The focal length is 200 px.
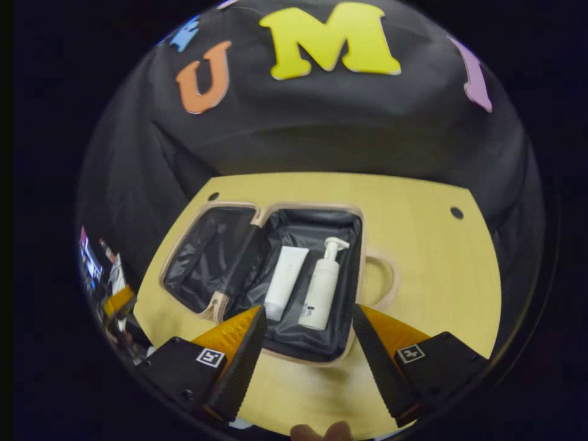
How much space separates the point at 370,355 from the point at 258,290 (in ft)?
0.99

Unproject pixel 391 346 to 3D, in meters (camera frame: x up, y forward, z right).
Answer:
(-0.074, 0.076, 0.050)

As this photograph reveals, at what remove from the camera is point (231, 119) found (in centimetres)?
55.7

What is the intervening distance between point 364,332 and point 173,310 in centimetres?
44.9

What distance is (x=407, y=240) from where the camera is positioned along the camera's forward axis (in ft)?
1.29

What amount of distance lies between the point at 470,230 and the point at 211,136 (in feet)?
2.72

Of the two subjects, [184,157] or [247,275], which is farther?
[184,157]

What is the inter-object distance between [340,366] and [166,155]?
85.9 cm

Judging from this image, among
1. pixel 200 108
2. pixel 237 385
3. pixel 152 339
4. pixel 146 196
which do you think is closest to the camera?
pixel 237 385

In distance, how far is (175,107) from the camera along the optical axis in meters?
0.47

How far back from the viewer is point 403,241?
0.39m

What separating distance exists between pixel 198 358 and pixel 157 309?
18.42 inches

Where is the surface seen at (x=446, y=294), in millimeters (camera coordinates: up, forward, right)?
(-152, 279, 291)

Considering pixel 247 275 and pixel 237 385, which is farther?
pixel 247 275

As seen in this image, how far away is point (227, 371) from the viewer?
0.06m

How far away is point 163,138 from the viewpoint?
54.5 centimetres

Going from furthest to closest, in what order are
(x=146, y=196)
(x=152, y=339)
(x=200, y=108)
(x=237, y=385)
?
(x=146, y=196), (x=200, y=108), (x=152, y=339), (x=237, y=385)

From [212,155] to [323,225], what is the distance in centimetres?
50.3

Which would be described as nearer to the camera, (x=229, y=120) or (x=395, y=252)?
(x=395, y=252)

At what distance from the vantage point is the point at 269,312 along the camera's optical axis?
12.12 inches

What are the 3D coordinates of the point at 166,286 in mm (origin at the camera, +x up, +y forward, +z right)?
(-173, 398, -318)

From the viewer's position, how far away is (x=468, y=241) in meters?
0.34

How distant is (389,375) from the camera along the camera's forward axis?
0.185 ft
